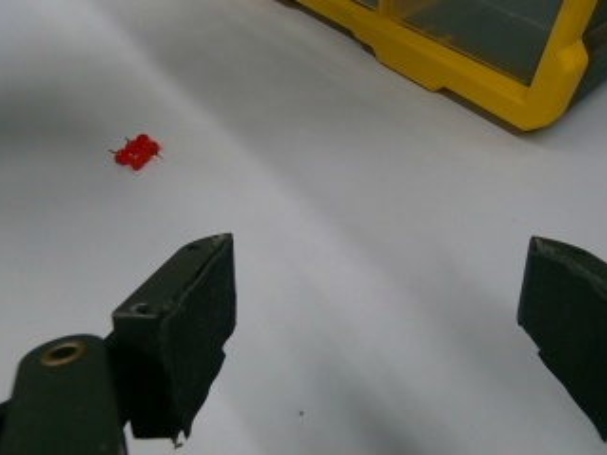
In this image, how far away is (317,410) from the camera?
0.494 ft

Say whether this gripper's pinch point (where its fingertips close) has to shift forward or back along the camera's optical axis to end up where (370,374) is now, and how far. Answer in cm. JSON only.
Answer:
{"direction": "forward", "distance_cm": 4.5}

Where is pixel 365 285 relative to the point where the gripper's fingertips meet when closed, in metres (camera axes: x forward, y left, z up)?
(0.069, -0.009, -0.019)

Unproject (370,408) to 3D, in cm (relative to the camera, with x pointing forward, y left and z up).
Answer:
(14.9, -2.5, -6.6)

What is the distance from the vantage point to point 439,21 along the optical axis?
24.8 centimetres

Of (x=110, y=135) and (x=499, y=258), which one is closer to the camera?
(x=499, y=258)

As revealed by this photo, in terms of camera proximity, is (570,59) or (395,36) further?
(395,36)

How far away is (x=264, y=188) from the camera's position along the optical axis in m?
0.223

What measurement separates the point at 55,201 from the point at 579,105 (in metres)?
0.313

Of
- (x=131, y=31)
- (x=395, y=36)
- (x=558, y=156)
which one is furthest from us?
(x=131, y=31)

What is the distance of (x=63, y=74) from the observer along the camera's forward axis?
31.8cm

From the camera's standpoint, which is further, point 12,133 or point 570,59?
point 12,133

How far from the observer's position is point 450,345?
0.159 metres

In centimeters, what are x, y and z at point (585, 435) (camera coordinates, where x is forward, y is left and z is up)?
(13.5, -9.8, -7.3)

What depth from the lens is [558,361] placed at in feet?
0.274

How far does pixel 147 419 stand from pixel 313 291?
113 mm

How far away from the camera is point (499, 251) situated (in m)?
0.184

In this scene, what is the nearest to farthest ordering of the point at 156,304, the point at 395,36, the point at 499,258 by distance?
the point at 156,304
the point at 499,258
the point at 395,36

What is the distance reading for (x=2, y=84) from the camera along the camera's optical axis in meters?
0.318

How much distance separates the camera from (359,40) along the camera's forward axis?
307 mm

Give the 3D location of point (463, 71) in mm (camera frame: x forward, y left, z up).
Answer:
(237, -95, 93)

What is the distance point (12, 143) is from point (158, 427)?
26.7 cm

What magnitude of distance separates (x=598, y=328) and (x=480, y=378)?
88mm

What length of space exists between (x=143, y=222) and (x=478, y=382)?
173mm

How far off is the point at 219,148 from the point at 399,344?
153 mm

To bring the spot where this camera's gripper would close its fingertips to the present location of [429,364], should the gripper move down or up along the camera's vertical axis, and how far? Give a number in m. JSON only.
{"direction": "down", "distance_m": 0.047}

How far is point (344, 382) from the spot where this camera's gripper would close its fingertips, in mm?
69
